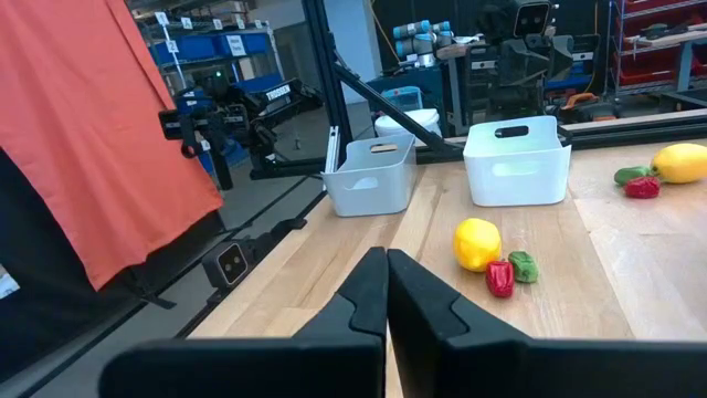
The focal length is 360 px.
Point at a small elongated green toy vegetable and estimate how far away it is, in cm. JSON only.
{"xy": [526, 271], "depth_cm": 35.0}
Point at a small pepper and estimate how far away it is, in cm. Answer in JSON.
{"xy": [499, 271], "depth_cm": 34.8}
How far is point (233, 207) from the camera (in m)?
3.379
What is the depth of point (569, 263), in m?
0.371
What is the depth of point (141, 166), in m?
2.206
